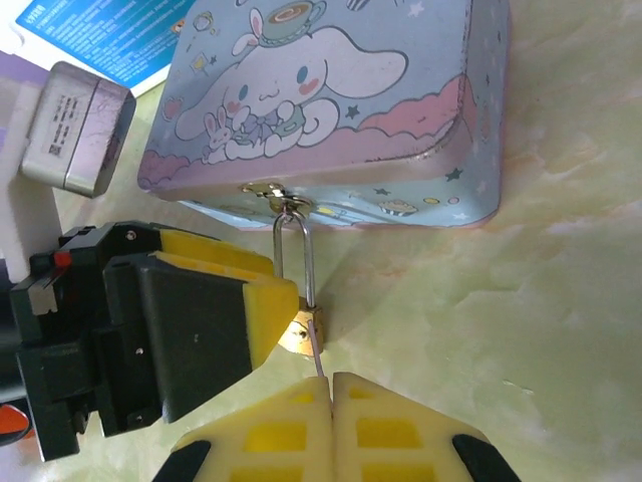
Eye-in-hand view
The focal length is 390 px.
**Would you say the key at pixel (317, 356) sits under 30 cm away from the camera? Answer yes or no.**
yes

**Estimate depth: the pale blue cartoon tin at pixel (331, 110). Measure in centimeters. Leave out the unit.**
14.6

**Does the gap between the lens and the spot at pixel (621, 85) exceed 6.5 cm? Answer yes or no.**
yes

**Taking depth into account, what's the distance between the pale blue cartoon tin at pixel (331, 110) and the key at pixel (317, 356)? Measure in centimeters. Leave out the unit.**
11.6

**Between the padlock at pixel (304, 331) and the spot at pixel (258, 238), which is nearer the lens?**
padlock at pixel (304, 331)

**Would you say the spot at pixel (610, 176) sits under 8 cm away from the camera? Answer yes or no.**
no

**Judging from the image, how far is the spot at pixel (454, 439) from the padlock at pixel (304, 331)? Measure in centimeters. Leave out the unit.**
13.6

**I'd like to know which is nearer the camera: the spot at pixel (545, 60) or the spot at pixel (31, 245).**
spot at pixel (31, 245)

